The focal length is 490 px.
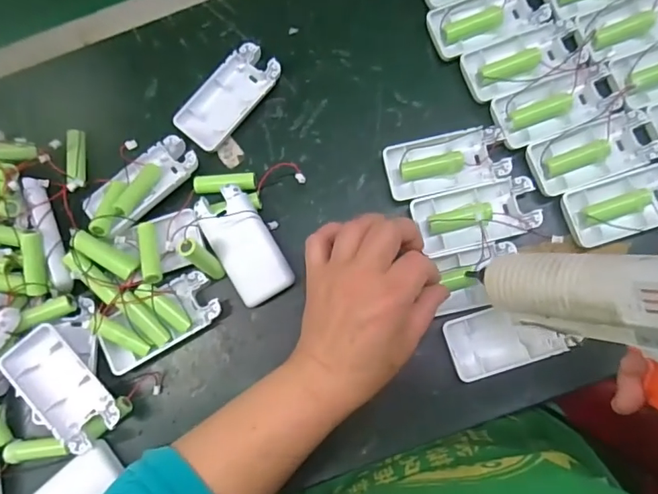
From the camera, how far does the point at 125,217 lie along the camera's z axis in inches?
14.89

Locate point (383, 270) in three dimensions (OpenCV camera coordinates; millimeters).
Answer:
(35, 15, 315)

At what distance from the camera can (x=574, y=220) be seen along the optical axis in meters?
0.373

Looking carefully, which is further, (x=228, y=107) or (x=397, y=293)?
(x=228, y=107)

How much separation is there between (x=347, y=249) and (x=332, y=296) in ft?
0.108

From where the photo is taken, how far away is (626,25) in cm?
41.0

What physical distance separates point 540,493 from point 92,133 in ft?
1.384

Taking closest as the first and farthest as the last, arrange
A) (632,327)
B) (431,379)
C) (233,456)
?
1. (632,327)
2. (233,456)
3. (431,379)

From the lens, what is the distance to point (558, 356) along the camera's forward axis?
35.4 centimetres

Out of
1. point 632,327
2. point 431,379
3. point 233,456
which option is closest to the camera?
point 632,327

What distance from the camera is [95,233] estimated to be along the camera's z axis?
1.217 feet

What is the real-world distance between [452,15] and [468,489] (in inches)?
14.14

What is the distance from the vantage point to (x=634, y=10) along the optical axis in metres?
0.407

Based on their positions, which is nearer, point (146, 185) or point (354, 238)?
point (354, 238)

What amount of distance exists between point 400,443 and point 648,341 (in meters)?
0.185

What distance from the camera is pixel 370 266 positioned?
1.035ft

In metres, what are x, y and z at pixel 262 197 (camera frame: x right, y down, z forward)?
(-0.055, -0.041, 0.403)

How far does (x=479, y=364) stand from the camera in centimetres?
36.1

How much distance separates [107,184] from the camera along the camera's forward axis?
39.5 cm

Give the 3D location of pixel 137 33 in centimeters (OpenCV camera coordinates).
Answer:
(-17.1, -19.0, 43.4)

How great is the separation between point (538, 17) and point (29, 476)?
55.4 cm

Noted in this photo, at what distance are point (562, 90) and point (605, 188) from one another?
8.6 centimetres

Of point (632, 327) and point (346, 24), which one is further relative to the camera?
point (346, 24)
